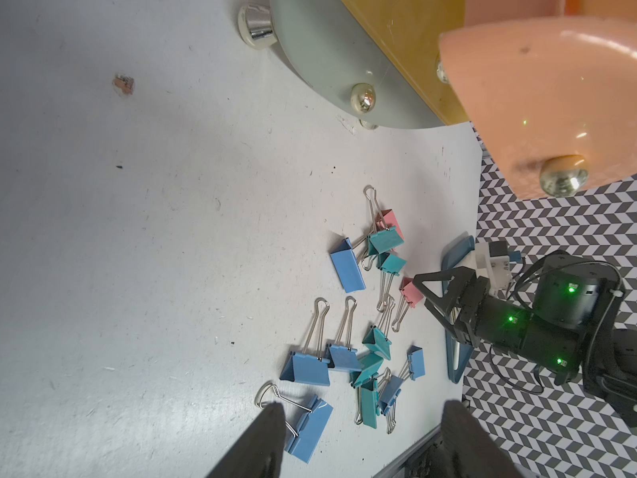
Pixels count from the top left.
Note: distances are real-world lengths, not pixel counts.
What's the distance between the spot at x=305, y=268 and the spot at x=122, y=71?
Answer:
0.184 m
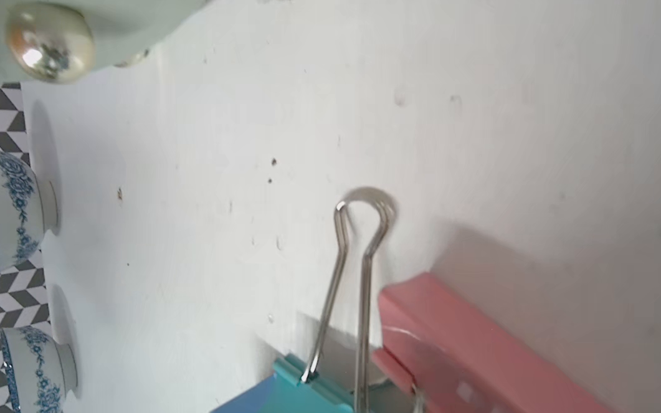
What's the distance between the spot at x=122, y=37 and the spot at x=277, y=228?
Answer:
0.073 m
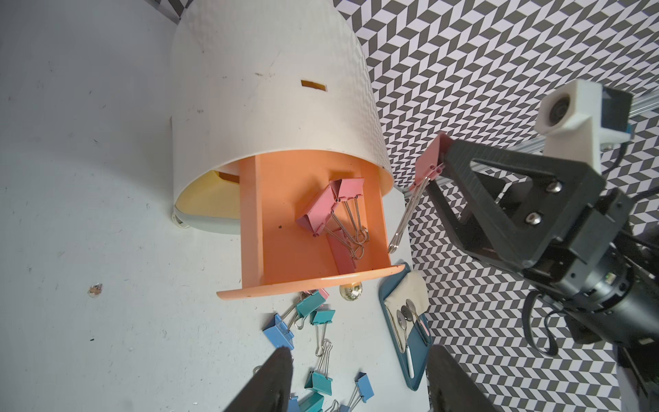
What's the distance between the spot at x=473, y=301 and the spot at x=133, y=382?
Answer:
0.854 m
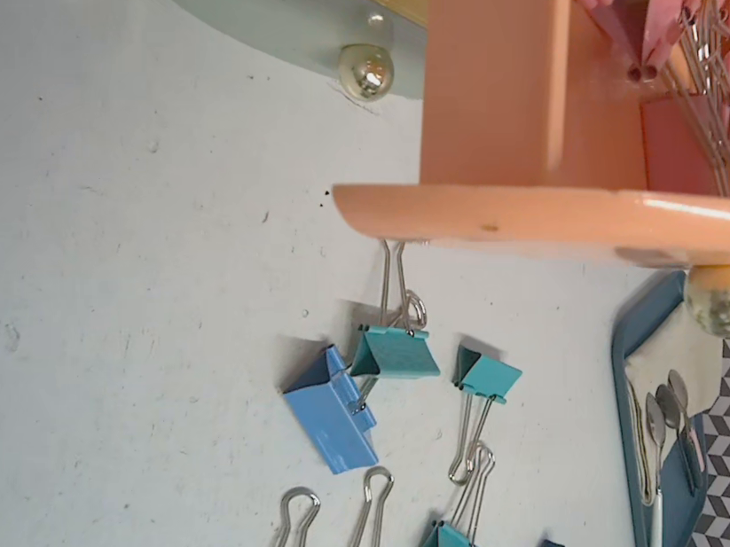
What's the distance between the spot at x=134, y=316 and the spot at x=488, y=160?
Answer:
0.192 m
